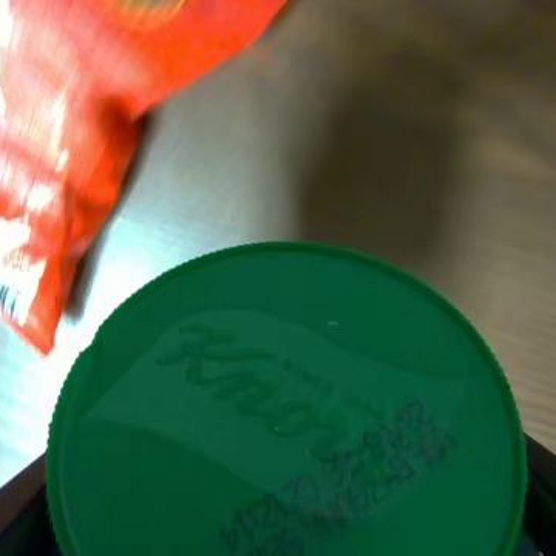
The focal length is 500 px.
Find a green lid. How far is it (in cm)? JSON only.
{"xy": [278, 408], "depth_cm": 6.0}
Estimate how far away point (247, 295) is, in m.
0.06
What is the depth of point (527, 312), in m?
0.19
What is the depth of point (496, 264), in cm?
18.6
